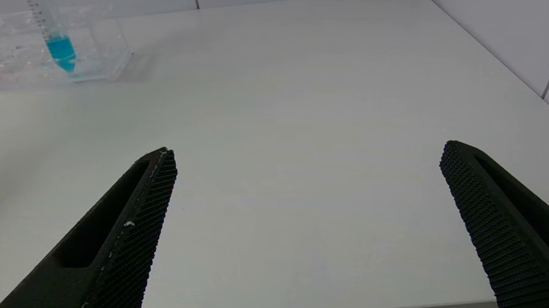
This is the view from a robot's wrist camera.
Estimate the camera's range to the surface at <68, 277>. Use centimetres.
7.1 cm
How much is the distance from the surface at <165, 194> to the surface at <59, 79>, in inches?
20.4 in
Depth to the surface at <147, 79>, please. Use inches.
20.6 in
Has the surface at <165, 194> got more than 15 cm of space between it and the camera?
no
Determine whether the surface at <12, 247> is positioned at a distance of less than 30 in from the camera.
yes
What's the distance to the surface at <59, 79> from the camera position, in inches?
21.0 in
